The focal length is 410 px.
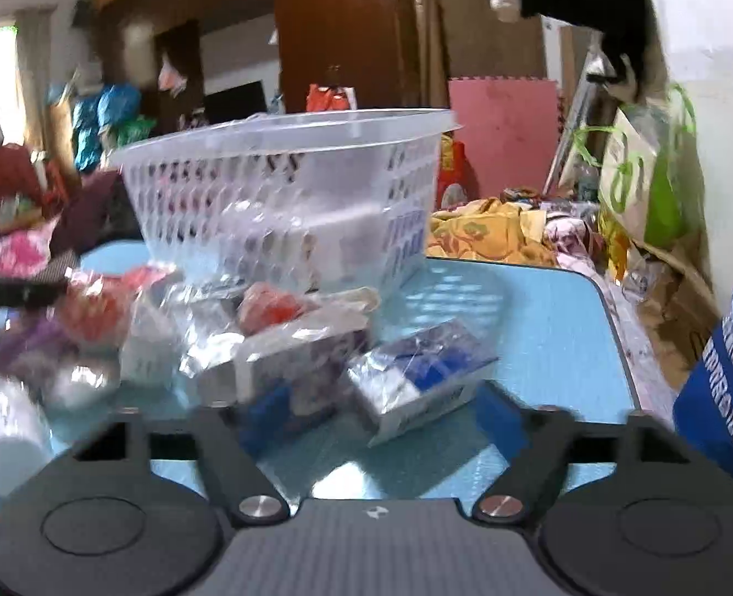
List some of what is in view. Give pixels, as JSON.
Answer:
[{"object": "blue-and-white packet", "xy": [422, 369]}, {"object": "clear basket", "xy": [290, 196]}]

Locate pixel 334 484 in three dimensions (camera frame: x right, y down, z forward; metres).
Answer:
(-0.013, 0.076, 0.154)

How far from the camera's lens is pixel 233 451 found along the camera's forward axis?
0.245 feet

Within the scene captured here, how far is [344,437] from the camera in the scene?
177mm

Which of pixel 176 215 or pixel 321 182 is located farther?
pixel 176 215

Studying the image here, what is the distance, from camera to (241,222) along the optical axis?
0.264 metres

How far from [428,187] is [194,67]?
3.493 meters

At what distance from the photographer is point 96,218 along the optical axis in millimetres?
1065

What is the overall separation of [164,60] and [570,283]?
3.445m

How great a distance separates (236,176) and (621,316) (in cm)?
82.0

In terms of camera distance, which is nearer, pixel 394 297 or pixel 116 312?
pixel 116 312

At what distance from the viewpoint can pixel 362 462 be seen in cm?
16.4

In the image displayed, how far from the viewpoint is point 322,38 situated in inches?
83.41

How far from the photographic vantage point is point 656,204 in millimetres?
670

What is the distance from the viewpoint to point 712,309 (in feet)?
1.546

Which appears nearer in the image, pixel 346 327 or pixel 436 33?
pixel 346 327

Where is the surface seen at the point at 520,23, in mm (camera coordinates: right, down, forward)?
(996, -1799, 2118)

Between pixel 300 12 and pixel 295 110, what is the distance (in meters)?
0.656
